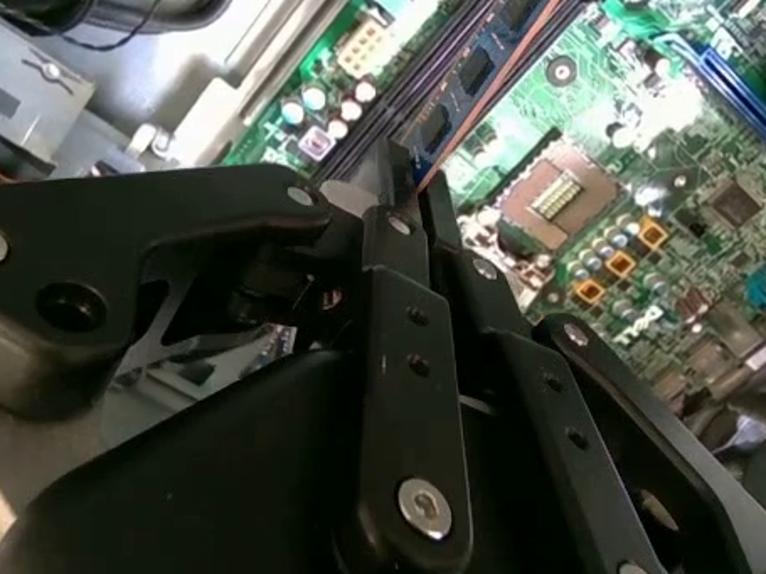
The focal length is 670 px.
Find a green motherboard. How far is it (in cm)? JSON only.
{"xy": [635, 206], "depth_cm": 28.7}
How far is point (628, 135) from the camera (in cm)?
27.1
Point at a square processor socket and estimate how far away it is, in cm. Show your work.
Position in the image: (564, 189)
Edges: (525, 231), (590, 163)
Span in the image = sqrt((590 - 525)^2 + (231 - 163)^2) = 94 px
Real span: about 3.9 cm
Distance = focal length * real span / span in the image = 670 * 3.9 / 94 = 27.8 cm
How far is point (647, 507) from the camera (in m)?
0.094
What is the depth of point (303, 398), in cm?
7.8
